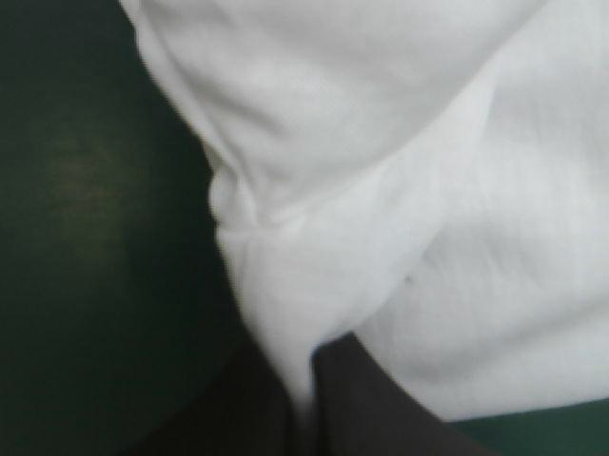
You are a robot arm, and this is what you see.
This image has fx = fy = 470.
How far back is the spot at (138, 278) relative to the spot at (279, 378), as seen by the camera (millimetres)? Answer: Approximately 31 mm
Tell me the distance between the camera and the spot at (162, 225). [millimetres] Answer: Approximately 107 mm
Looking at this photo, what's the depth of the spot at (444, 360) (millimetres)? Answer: Approximately 118 mm
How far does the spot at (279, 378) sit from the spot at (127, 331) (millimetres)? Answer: Approximately 52 mm
